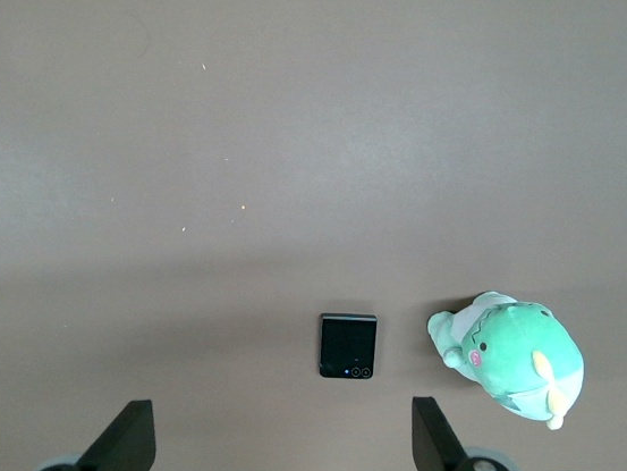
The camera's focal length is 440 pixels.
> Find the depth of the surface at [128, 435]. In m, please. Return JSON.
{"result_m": 0.130}
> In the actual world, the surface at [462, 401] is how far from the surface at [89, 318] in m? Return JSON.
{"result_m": 0.510}
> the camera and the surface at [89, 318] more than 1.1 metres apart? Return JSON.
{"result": false}
